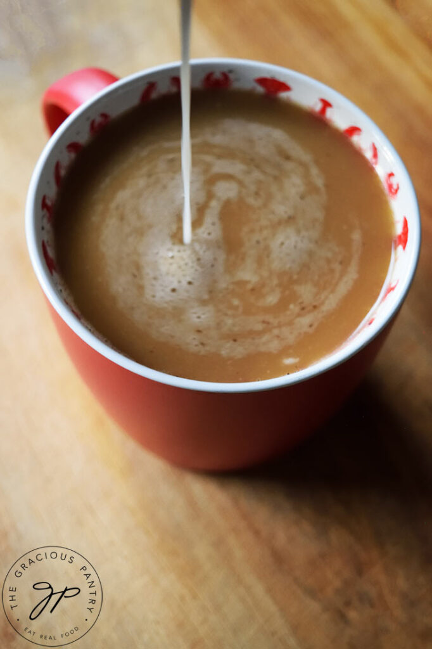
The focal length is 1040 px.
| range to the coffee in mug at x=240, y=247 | 27.3 centimetres |
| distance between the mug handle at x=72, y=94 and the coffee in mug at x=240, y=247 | 6.0 centimetres |
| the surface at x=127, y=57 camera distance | 34.6 centimetres |
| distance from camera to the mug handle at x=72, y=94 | 27.7 centimetres |
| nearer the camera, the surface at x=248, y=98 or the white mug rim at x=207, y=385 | the white mug rim at x=207, y=385 |
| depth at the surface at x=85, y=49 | 34.8 centimetres |
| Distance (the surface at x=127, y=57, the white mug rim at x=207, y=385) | 15.5 centimetres |
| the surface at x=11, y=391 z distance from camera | 29.6 centimetres |
